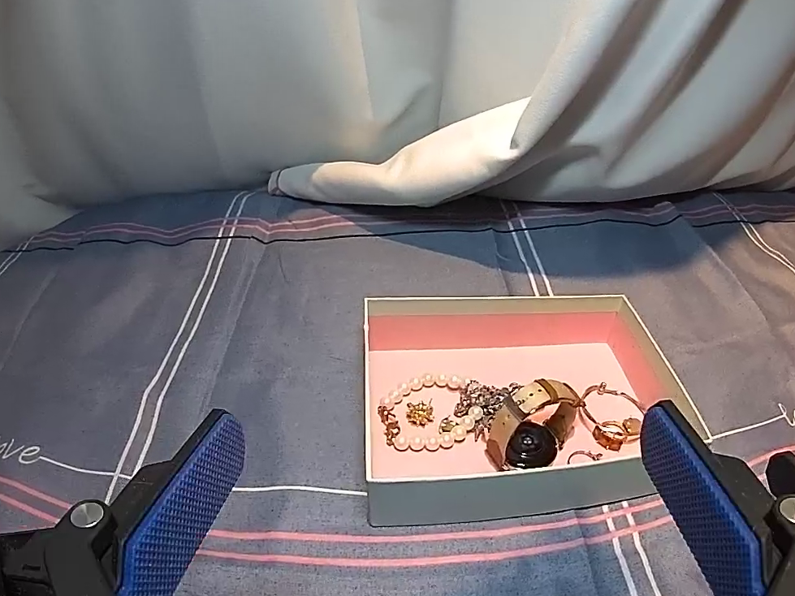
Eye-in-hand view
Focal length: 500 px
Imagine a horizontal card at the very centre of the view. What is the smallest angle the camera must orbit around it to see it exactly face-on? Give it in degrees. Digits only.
51
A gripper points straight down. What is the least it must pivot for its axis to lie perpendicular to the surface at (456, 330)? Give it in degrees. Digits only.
88
